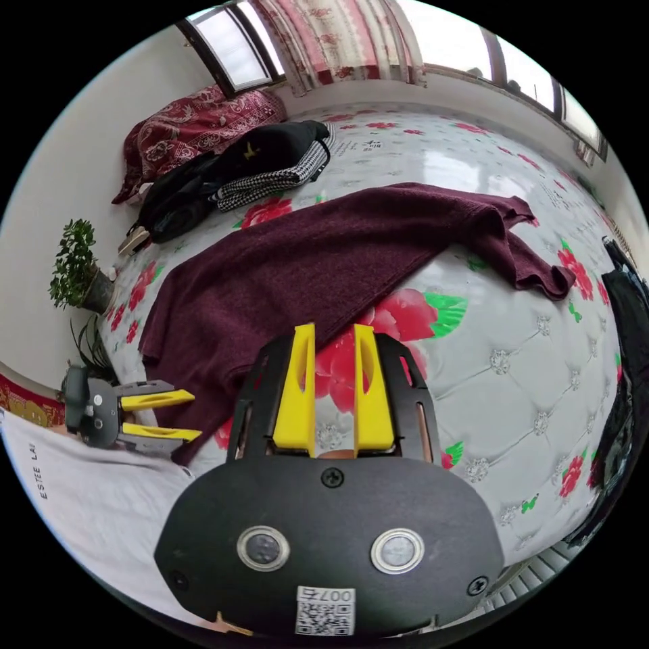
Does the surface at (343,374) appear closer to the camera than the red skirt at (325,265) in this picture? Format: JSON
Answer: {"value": true}
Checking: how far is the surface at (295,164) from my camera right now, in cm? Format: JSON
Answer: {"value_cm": 39.5}
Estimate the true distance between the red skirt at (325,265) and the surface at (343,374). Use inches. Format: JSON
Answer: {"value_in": 6.6}
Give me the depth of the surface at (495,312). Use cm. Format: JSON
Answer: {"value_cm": 20.9}
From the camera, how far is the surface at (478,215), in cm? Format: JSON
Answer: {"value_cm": 20.5}
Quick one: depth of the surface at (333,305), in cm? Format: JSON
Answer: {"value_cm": 26.1}
